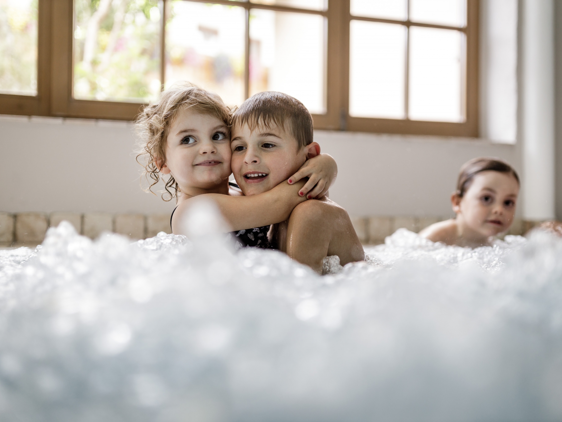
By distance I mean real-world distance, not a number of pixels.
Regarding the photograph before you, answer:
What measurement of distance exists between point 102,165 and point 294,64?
8.69 ft

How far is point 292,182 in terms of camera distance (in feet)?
3.70

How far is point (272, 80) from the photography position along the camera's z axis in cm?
448

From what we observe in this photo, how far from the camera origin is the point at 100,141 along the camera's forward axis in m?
2.15

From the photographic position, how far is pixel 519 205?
2.60 m

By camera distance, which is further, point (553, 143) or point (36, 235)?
point (553, 143)

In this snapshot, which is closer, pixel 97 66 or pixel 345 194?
pixel 345 194

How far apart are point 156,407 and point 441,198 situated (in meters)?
2.39

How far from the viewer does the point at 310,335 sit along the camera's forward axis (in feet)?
1.39

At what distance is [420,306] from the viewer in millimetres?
446

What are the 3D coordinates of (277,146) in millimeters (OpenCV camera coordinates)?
(-9, -153, 1138)

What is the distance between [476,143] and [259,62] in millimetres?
2430

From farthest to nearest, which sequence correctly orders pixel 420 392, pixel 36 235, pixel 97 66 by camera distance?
1. pixel 97 66
2. pixel 36 235
3. pixel 420 392

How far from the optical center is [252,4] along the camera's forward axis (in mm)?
2402

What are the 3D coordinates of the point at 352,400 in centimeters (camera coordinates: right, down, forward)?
(6, 15, 38)

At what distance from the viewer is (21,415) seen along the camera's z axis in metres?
0.39

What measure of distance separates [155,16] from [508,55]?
1968 millimetres

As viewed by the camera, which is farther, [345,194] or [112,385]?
[345,194]

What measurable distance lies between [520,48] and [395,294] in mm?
2576

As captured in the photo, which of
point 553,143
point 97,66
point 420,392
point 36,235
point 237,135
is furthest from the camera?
point 97,66

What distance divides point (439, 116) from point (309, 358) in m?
2.80

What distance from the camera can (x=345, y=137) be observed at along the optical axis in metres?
2.40

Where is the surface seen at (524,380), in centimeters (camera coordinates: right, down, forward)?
(21, 15, 42)
